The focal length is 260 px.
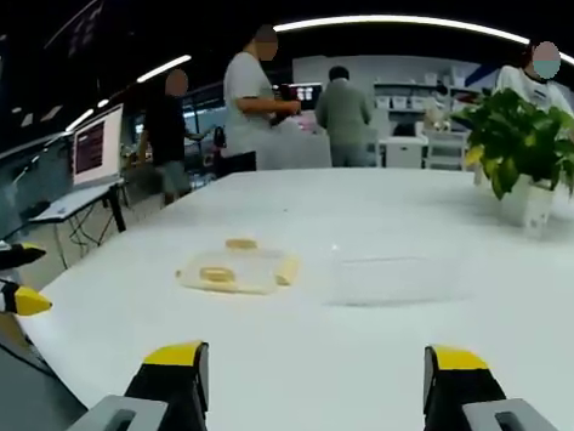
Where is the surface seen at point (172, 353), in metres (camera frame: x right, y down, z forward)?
(-0.049, 0.056, 0.088)

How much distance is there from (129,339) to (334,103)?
2.657 m

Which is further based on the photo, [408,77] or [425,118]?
[408,77]

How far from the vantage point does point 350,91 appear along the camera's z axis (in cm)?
236.9

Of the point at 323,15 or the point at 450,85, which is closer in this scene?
the point at 323,15

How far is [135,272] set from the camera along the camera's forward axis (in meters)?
0.437

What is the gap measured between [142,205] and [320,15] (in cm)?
468.5

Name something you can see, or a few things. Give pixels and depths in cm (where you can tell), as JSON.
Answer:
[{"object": "big white round table", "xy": [398, 353], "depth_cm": 21.1}, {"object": "potted plant", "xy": [526, 153], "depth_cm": 33.6}, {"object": "lid", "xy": [236, 271]}]

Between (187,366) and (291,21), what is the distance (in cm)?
487.3

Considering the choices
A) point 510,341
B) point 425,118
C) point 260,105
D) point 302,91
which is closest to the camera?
point 510,341

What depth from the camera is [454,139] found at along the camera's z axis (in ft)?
8.125

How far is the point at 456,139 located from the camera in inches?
97.04

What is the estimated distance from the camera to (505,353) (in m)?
0.163

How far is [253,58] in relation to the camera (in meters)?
1.516

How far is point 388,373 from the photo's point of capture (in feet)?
0.629

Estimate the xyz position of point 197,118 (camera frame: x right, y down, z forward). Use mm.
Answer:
(-2021, -2171, 5196)

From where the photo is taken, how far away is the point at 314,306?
0.303 metres

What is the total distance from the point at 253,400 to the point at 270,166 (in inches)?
57.00
